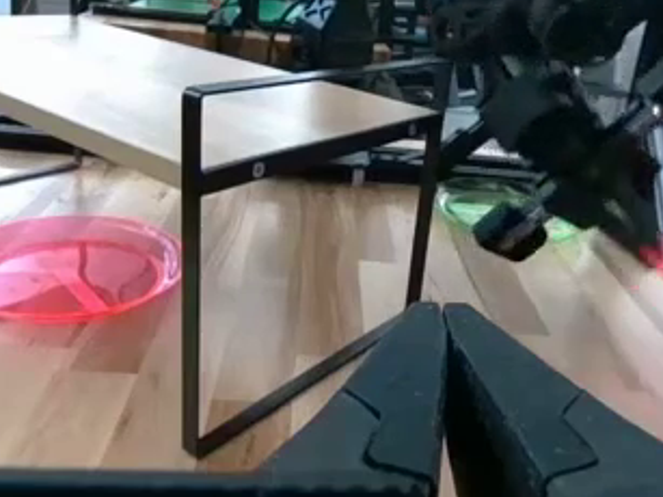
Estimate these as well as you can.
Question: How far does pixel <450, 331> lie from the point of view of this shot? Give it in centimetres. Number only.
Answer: 9.2

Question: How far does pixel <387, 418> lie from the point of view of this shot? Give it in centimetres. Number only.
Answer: 6.9

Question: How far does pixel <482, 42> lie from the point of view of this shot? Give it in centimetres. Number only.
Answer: 50.9

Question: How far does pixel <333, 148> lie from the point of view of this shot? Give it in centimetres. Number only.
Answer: 33.8

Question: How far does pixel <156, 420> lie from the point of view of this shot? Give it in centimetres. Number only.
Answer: 37.6

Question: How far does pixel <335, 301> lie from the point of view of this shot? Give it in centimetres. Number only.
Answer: 51.0

